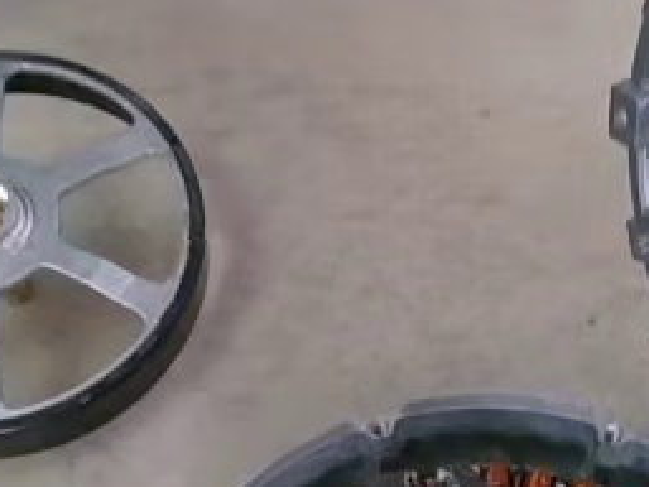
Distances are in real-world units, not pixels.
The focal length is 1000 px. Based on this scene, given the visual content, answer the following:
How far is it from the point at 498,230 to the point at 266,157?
0.05 metres

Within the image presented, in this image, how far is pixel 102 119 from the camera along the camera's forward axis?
0.22 meters

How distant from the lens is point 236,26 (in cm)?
24.0

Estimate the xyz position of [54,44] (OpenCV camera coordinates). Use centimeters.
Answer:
(-6.5, -4.8, 24.5)

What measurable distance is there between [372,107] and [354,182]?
23mm

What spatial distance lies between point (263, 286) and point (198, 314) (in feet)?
0.05

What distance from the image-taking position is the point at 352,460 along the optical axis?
131 mm

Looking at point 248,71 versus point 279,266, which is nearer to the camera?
point 279,266

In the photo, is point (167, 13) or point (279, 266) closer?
point (279, 266)

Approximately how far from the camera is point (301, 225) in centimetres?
19.2

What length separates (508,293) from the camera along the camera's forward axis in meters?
0.17

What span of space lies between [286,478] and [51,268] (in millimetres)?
59

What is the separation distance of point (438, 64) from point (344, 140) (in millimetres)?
30

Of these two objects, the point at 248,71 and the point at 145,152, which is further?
the point at 248,71

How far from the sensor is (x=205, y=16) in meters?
0.24

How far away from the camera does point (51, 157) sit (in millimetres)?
222

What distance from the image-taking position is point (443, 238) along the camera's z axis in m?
0.18

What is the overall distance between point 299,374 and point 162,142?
4.7 cm

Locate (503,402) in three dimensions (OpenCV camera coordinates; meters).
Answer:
(0.024, 0.021, 0.131)

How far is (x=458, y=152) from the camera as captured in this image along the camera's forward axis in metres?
0.20

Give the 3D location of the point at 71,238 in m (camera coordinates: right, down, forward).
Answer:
(-0.051, -0.001, 0.200)
